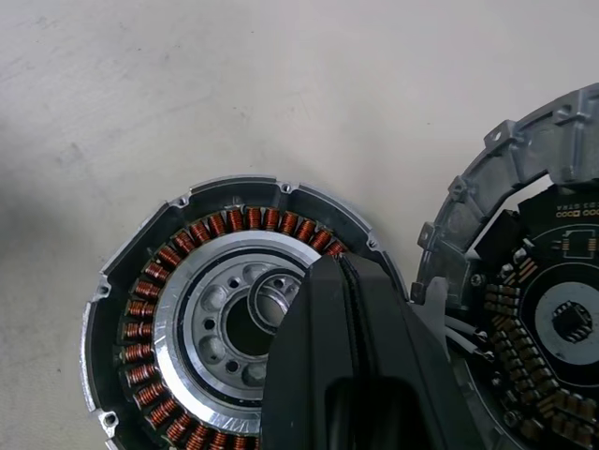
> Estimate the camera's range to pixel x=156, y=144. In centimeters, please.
15.0 cm
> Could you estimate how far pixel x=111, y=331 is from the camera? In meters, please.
0.105 m
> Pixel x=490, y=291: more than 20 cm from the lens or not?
no
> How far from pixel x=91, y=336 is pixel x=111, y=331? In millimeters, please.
7 mm
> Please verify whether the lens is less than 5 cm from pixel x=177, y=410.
no
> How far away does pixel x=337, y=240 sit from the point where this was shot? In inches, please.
5.0 in
